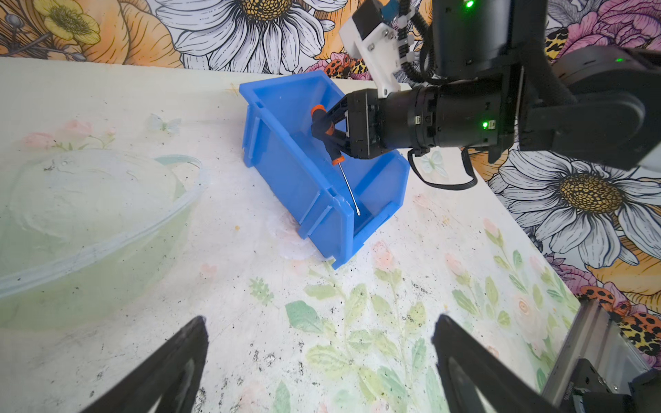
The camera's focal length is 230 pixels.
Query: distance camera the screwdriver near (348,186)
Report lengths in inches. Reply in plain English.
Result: The camera is 16.8 in from the screwdriver near (348,186).
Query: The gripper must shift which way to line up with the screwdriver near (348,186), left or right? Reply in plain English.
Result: Right, judging by the image.
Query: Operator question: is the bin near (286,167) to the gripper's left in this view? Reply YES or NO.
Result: YES
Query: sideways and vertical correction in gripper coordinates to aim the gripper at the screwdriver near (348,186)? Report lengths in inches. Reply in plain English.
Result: To center the screwdriver near (348,186) on the tool axis, the gripper moves 2.0 in to the right and 3.3 in down.
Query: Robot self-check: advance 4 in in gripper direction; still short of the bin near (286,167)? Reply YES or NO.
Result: YES
